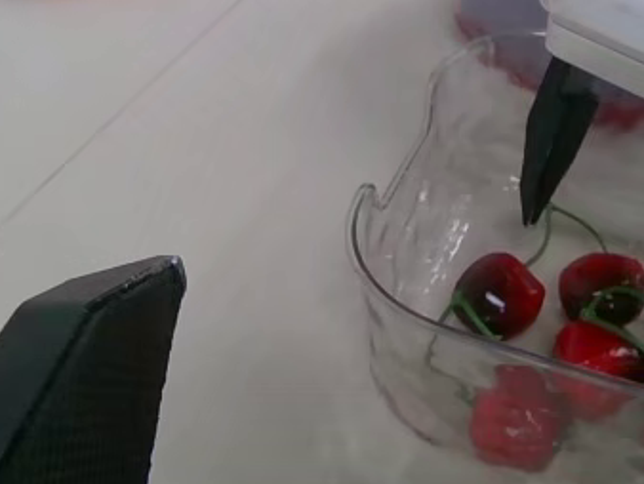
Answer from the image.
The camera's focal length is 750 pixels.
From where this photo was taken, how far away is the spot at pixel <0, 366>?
6.8 centimeters.

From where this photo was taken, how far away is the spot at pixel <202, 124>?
37.4 centimeters.

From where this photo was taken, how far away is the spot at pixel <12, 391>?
6.5 centimeters.

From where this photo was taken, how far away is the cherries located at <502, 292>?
25.9 centimeters.

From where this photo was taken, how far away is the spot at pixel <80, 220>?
33.0 centimeters.

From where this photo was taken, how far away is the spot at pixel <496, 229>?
30.3 centimeters.

